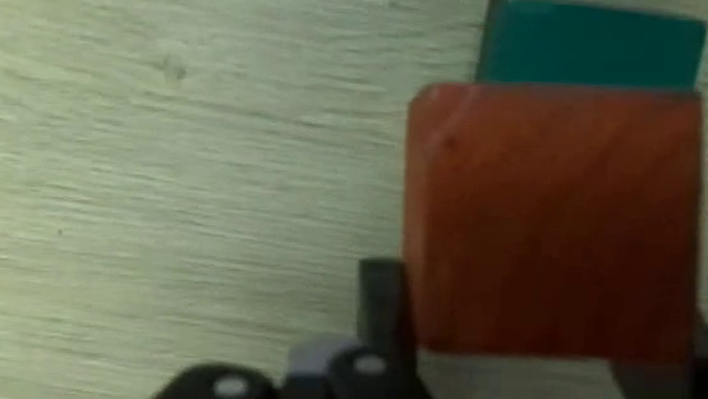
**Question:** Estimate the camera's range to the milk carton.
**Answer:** I can't answer that: there isn't a milk carton in the photo.

**Question:** Give the 3D distance separating pixel (216, 42) and the green block located at (592, 44).
**Answer:** They're about 11.6 cm apart.

**Question:** Please tell me the depth of pixel (611, 45) as seen from the camera.
**Answer:** Estimated at 23.7 cm.

